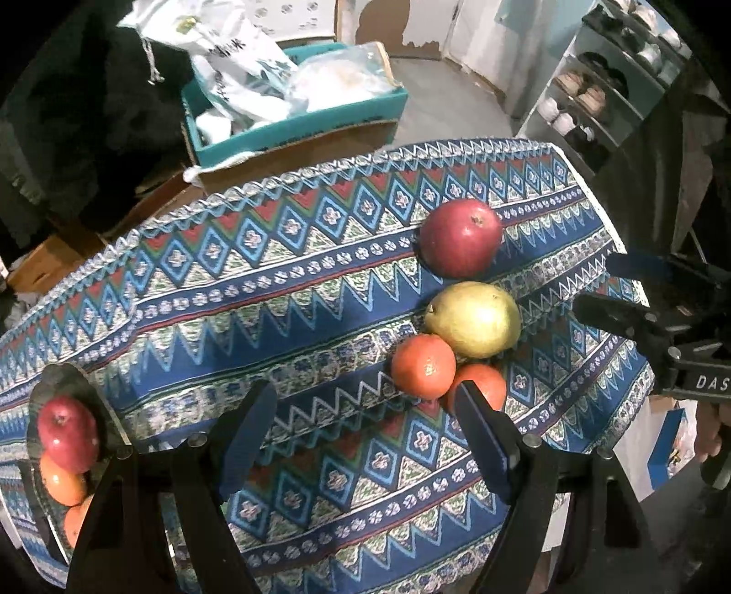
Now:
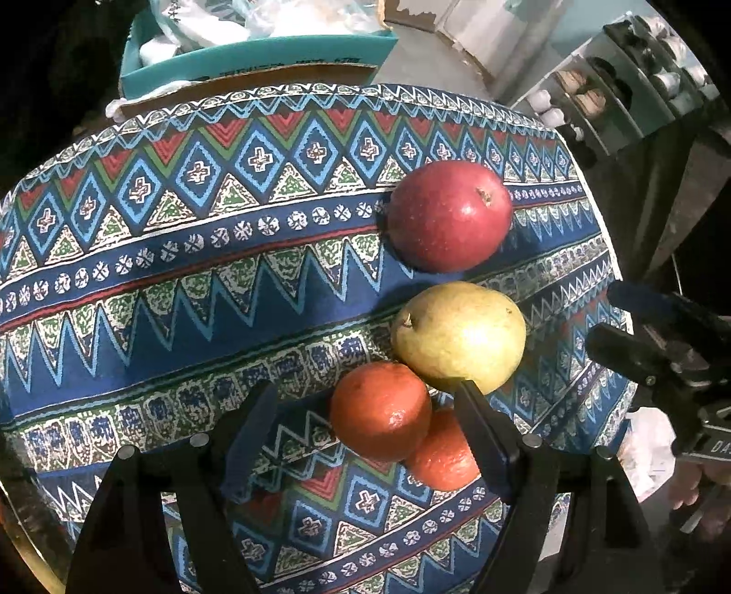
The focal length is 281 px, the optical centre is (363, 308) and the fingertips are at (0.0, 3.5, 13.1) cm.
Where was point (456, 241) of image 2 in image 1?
[459, 256]
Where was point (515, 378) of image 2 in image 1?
[531, 350]
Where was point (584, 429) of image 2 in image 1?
[606, 394]
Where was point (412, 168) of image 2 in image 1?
[433, 208]
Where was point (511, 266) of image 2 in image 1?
[519, 267]
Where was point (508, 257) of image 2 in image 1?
[516, 260]
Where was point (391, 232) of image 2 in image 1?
[422, 255]
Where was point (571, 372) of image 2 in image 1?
[586, 346]
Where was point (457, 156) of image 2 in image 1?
[466, 190]
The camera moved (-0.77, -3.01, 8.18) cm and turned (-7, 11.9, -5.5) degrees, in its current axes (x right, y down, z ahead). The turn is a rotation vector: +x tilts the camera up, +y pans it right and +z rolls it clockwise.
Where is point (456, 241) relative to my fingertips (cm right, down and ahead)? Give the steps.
In image 1: (459, 256)
Lens distortion: too large to triangulate
Estimated depth ≈ 13.0 cm
Right of the camera ≈ 4.5 cm
Down from the camera ≈ -3.3 cm
Offset = (right, down, depth) − fingertips = (4.5, -3.3, 13.0) − (0.0, 3.5, 13.1) = (4.5, -6.8, -0.1) cm
Between the fingers? no
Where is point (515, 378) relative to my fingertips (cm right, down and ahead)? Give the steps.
In image 1: (531, 350)
Lens distortion: too large to triangulate
Estimated depth ≈ 18.8 cm
Right of the camera ≈ 11.6 cm
Down from the camera ≈ 5.4 cm
Offset = (right, down, depth) − fingertips = (11.6, 5.4, 18.8) − (0.0, 3.5, 13.1) = (11.6, 1.9, 5.7) cm
Between the fingers? no
